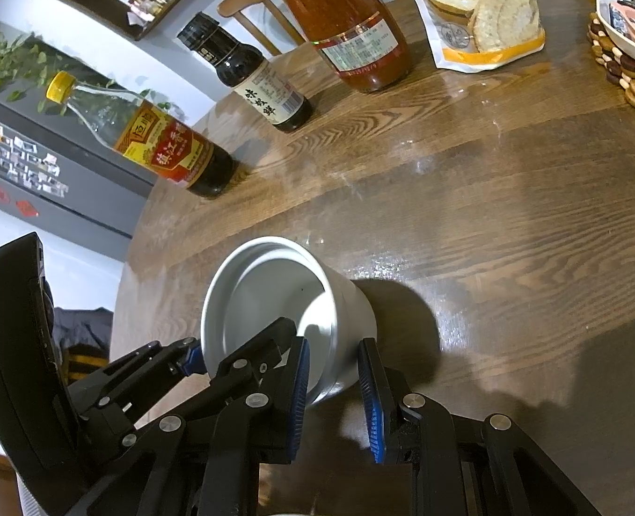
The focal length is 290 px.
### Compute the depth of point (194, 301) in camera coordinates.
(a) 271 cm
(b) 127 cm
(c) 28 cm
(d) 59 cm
(c)

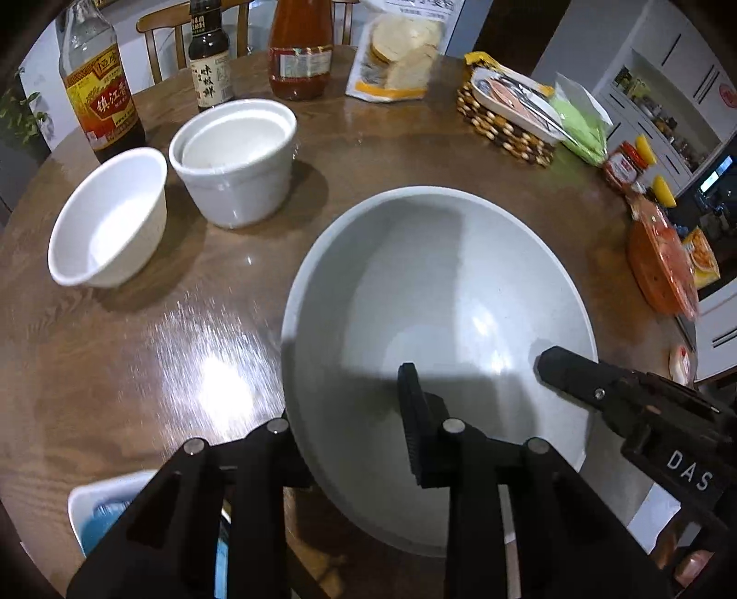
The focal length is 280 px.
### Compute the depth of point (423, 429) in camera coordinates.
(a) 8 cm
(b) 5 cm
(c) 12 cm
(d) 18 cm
(a)

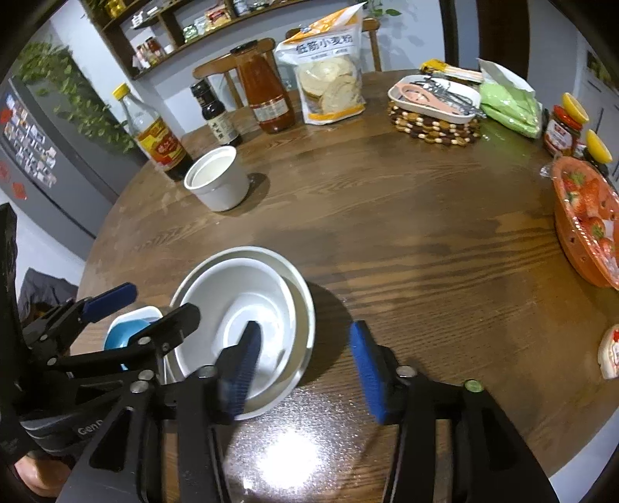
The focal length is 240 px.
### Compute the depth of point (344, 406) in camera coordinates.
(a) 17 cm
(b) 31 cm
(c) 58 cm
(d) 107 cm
(a)

